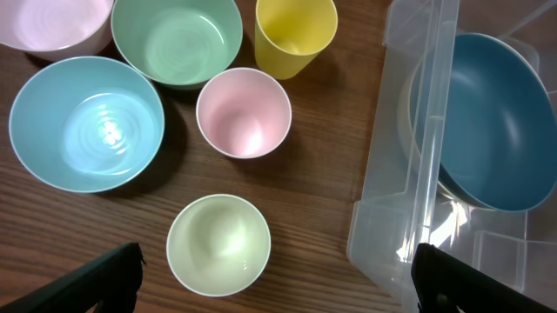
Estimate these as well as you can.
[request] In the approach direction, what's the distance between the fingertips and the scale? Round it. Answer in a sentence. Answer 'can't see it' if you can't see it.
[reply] can't see it
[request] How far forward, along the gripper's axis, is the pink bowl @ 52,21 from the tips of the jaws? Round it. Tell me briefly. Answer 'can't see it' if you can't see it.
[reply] About 0.24 metres, forward only.
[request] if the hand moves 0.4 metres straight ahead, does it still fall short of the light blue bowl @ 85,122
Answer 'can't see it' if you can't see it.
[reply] No
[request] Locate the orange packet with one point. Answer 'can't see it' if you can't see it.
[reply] can't see it
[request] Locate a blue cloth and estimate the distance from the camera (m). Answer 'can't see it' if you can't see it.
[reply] can't see it
